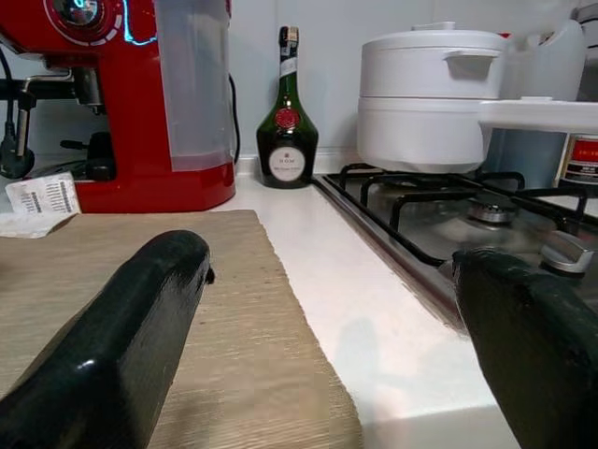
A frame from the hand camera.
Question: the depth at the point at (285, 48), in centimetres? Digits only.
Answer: 57.1

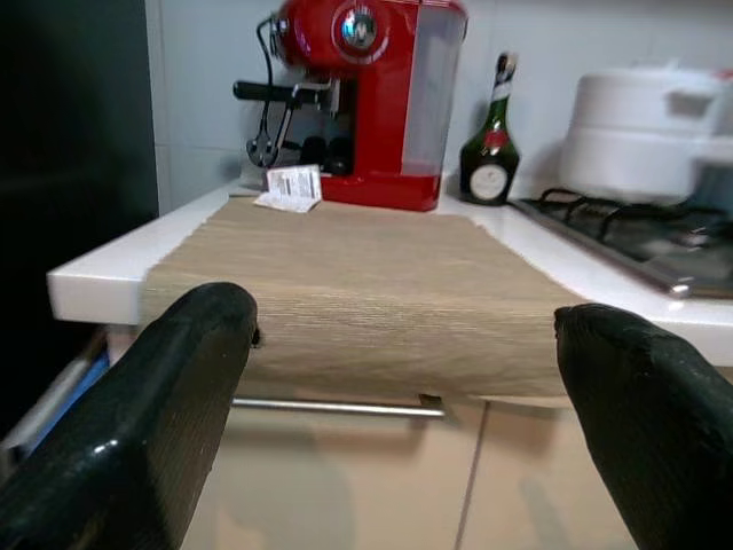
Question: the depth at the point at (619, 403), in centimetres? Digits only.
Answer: 7.7

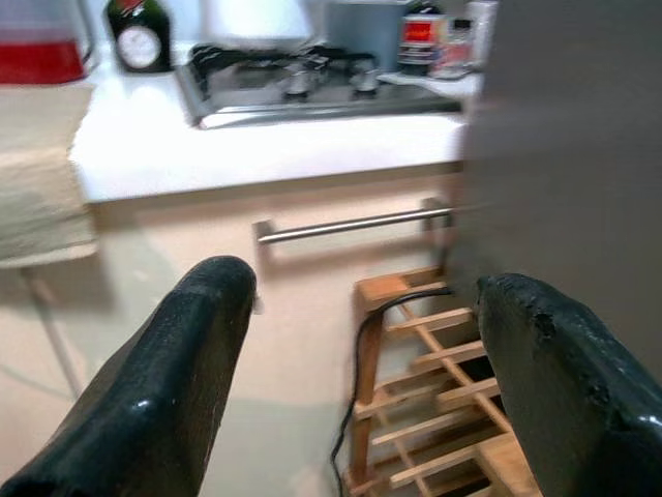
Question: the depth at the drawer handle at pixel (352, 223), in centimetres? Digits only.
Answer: 39.7

